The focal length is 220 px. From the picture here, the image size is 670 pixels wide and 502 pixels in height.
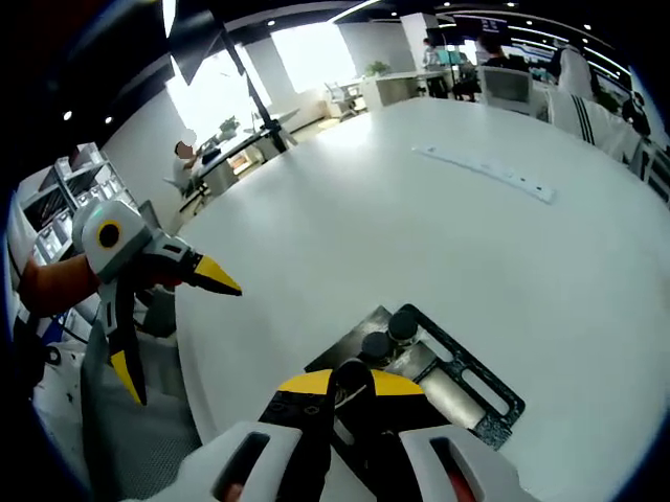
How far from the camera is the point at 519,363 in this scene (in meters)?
0.138

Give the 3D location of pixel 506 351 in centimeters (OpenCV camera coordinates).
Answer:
(14.3, 7.7, 15.0)

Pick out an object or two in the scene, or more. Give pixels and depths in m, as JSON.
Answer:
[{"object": "dark stopper", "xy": [353, 374], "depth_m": 0.121}]

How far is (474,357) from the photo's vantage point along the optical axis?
6.25 inches

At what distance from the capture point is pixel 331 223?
0.331m

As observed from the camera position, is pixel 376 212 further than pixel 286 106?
No

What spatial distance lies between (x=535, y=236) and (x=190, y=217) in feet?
12.456

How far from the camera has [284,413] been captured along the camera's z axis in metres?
0.063

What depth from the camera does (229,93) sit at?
8.646 feet

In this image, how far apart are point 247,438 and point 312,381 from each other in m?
0.045

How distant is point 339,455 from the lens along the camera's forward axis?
0.133 m

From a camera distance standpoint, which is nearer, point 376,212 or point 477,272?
point 477,272

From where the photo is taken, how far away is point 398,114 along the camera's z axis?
65.2 cm

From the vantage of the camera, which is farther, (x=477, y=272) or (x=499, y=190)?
(x=499, y=190)

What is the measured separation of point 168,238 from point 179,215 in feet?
13.318

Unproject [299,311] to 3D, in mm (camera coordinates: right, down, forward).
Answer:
(-52, 51, 245)

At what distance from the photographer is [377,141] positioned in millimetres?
507

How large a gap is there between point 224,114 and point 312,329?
4.338 metres
